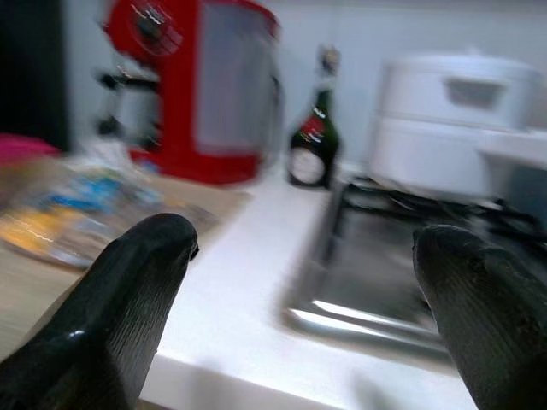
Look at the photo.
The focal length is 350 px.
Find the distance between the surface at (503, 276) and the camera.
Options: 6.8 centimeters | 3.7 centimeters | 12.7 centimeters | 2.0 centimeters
6.8 centimeters
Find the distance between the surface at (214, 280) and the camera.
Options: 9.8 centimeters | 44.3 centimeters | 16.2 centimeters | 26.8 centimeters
26.8 centimeters
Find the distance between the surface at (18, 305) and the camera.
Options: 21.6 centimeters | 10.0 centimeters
21.6 centimeters
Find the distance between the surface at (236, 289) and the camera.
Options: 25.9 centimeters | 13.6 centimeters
25.9 centimeters
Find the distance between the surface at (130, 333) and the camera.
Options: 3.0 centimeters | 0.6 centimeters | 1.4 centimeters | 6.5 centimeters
6.5 centimeters
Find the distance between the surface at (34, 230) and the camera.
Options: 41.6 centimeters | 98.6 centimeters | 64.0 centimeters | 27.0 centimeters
27.0 centimeters
